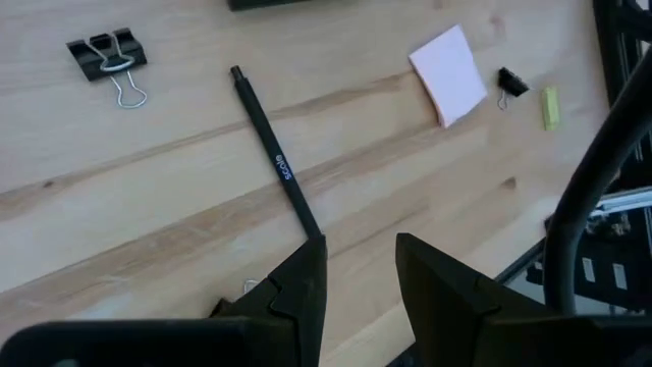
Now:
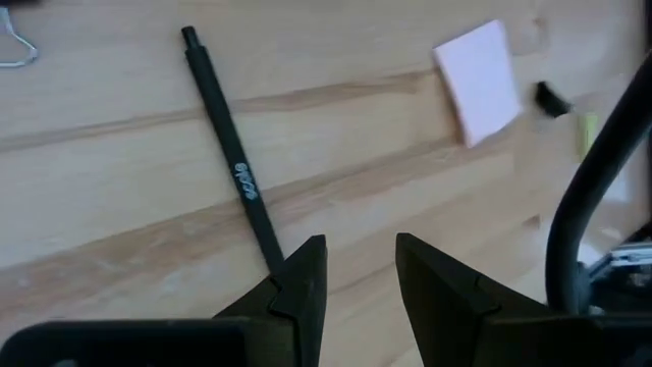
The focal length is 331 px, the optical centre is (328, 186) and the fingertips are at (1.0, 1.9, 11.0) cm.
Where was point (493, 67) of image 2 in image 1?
[459, 63]
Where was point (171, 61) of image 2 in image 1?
[226, 91]
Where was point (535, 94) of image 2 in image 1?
[497, 79]
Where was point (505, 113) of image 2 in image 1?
[473, 98]
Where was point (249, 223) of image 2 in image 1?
[288, 198]
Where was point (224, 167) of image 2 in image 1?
[267, 159]
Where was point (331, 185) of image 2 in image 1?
[342, 166]
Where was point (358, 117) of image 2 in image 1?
[357, 114]
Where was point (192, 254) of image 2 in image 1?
[252, 221]
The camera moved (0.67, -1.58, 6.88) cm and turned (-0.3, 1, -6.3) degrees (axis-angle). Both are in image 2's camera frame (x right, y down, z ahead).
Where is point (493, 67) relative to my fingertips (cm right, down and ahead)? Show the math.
In image 1: (459, 63)
Lens distortion: small
With the camera's turn undone = (459, 63) rotated by (0.3, -1, 6.3) degrees = (465, 77)
Shift in x = 465 - 493 = -28 px
Pixels from centre = 465 - 328 = 137 px
Depth = (focal length * move right - pixels from centre * move ahead) / shift = (331 * 0.67 - 137 * 6.88) / (-28) = (221.77 - 942.56) / (-28) = -720.79 / (-28) = 25.7 cm
Right of the camera ~ 12.9 cm
Down from the camera ~ -9.4 cm
Offset = (right, down, depth) - fingertips = (12.9, -9.4, 25.7) - (1.0, 1.9, 11.0) = (11.9, -11.3, 14.7) cm
If I closed now, would that point be between the fingertips? no
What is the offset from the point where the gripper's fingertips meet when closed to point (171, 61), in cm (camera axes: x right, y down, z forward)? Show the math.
In image 1: (226, 91)
Lens distortion: small
With the camera's turn undone = (226, 91) rotated by (0.3, -1, 6.3) degrees = (231, 78)
Shift in x = 231 - 171 = 60 px
Pixels from centre = 231 - 328 = -97 px
Depth = (focal length * move right - pixels from centre * move ahead) / shift = (331 * 0.67 - (-97) * 6.88) / 60 = (221.77 - (-667.36)) / 60 = 889.13 / 60 = 14.8 cm
Right of the camera = (x - centre x) * depth / focal length = (171 - 328) * 14.8 / 331 = -7.0 cm
Down from the camera = (y - centre y) * depth / focal length = (61 - 186) * 14.8 / 331 = -5.6 cm
Offset = (right, down, depth) - fingertips = (-7.0, -5.6, 14.8) - (1.0, 1.9, 11.0) = (-8.0, -7.5, 3.8) cm
If I closed now, would that point be between the fingertips? no
